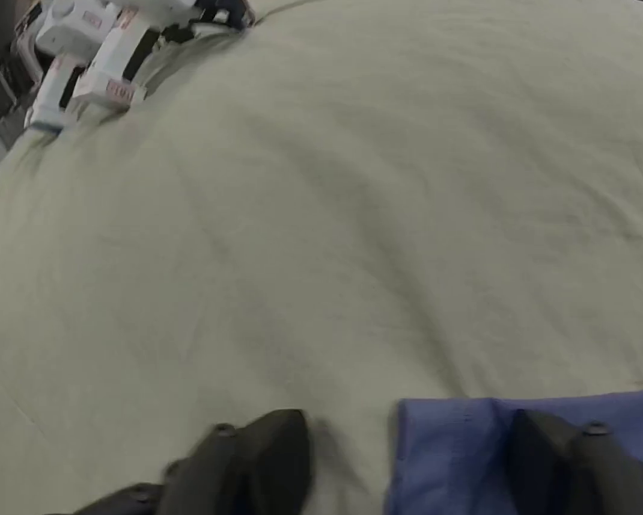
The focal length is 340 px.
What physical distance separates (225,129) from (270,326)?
0.158 m

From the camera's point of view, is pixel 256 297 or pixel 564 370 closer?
pixel 564 370

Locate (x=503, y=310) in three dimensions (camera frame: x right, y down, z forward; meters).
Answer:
(0.067, 0.020, 0.113)

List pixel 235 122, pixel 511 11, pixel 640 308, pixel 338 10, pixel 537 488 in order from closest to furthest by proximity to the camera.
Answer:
pixel 537 488 → pixel 640 308 → pixel 235 122 → pixel 511 11 → pixel 338 10

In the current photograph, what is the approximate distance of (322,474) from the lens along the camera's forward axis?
0.101 meters

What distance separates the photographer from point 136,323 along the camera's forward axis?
15.9 cm

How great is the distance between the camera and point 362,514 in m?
0.090

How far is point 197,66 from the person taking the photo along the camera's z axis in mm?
336

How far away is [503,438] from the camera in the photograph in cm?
9.3

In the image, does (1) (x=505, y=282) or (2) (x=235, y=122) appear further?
(2) (x=235, y=122)

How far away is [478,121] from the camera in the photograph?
0.173m

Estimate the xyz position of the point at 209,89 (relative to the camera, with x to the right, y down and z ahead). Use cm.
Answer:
(-11.0, -15.1, 28.5)

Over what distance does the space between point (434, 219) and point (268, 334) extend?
8.6cm

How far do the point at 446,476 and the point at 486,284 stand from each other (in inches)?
2.88

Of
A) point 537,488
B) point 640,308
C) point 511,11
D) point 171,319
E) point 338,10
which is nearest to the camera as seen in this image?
point 537,488

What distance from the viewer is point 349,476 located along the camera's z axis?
0.323 ft

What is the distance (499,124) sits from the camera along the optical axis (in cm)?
16.8

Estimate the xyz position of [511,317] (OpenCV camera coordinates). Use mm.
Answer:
(69, 22, 110)

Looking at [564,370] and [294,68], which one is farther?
[294,68]

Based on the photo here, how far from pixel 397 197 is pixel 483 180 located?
0.043 meters

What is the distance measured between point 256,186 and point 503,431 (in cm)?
16.5

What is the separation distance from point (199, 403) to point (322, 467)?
56 millimetres

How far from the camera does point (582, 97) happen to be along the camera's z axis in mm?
168
